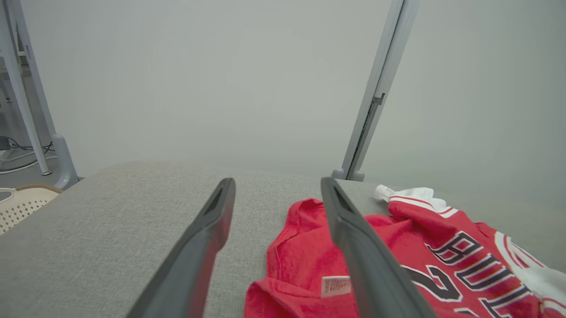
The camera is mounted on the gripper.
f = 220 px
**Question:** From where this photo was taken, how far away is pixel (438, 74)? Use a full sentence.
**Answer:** Pixel (438, 74) appears at a camera distance of 62.2 cm.

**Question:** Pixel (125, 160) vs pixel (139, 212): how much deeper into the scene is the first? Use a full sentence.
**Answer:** The depth offset of pixel (125, 160) relative to pixel (139, 212) is 46.7 cm.

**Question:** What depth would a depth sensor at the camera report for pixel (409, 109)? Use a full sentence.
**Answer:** The camera sees pixel (409, 109) at a depth of 66.9 cm.

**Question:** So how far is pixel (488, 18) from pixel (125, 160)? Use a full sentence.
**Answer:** The real-world distance between pixel (488, 18) and pixel (125, 160) is approximately 118.9 cm.

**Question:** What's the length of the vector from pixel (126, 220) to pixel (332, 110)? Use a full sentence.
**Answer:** The 3D distance between pixel (126, 220) and pixel (332, 110) comes to 59.3 cm.

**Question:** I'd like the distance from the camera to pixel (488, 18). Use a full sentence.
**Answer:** Relative to the camera, pixel (488, 18) sits at a depth of 55.0 cm.

